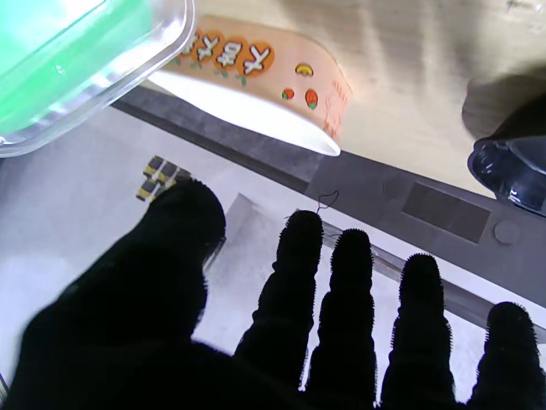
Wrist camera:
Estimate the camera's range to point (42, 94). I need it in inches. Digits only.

7.5

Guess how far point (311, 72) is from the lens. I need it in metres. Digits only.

0.208

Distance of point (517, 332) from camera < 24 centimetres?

yes

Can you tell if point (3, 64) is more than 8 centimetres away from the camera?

yes

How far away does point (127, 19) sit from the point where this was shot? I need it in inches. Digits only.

6.7

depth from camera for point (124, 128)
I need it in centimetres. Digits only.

75.5

